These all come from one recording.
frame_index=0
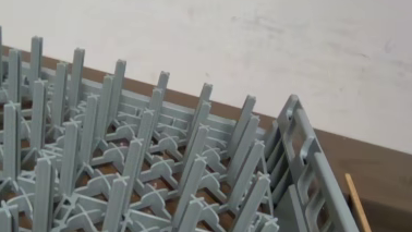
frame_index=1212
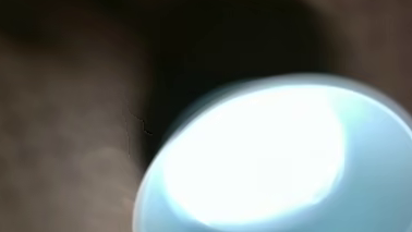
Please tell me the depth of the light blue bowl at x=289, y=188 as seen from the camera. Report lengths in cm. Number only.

19.4

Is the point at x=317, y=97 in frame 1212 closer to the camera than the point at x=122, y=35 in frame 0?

yes

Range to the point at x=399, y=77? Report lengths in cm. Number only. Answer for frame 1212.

20.4

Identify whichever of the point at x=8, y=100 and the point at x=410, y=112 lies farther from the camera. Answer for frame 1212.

point at x=410, y=112

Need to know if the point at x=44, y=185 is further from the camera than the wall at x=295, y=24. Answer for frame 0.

no

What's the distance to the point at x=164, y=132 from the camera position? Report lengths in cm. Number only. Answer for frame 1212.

18.0

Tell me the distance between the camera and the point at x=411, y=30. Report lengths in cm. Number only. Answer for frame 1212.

19.9

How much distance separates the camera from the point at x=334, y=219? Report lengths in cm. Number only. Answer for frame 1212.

19.9

